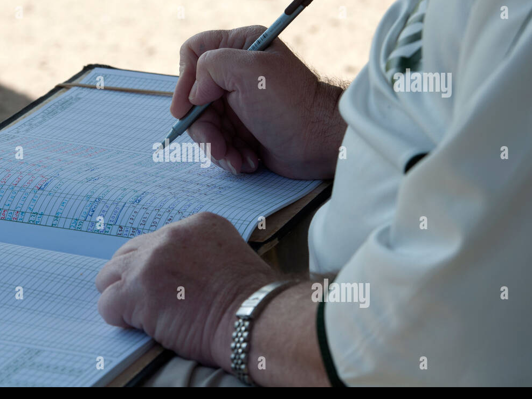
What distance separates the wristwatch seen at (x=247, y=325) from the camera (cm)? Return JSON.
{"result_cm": 77}

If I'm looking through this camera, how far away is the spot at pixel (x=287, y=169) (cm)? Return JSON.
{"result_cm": 102}

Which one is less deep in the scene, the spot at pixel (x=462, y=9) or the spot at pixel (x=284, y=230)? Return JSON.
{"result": "spot at pixel (x=462, y=9)"}

